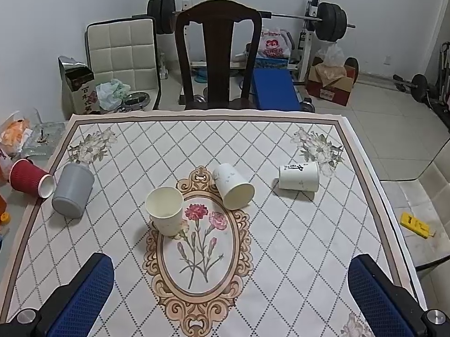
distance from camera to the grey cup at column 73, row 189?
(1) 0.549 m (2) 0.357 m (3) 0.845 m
1
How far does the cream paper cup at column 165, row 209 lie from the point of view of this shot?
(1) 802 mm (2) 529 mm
2
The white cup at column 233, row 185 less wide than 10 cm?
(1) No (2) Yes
2
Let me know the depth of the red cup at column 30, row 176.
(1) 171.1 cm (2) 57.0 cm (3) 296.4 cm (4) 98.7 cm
2
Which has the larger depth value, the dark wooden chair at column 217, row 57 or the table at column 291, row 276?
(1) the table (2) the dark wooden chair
2
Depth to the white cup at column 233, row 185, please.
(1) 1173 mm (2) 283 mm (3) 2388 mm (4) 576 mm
4
